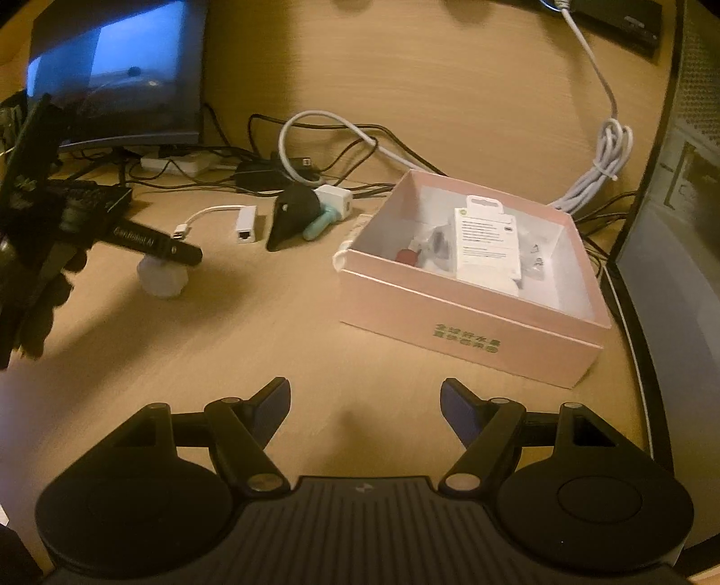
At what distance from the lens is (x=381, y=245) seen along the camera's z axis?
0.296 m

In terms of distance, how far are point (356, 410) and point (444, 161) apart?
351 mm

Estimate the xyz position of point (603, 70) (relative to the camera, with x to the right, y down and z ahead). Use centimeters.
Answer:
(29.2, -28.3, 25.0)

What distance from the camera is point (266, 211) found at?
40.1 centimetres

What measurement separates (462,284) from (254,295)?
17.7 cm

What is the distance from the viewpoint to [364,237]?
0.253 meters

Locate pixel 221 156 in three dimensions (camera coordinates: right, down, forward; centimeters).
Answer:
(-24.9, -26.0, 51.6)

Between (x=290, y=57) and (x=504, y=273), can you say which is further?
(x=290, y=57)

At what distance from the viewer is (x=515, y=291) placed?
27.2cm

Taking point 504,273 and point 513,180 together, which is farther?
point 513,180

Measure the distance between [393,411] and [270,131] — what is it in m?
0.468

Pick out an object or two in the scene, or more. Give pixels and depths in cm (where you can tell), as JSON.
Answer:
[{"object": "dark screen", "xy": [123, 90], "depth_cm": 34.4}, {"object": "white packet", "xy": [488, 243], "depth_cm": 30.0}, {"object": "white coiled cable", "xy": [603, 167]}, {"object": "pink open box", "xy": [468, 315], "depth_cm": 21.7}, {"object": "power strip", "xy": [176, 164], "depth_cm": 48.7}]

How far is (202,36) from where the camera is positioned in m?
0.273

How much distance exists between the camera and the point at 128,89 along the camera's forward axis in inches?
13.46

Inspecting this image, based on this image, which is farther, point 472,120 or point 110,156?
point 110,156

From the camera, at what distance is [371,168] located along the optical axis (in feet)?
1.510

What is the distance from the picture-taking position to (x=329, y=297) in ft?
0.951

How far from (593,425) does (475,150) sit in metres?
0.406
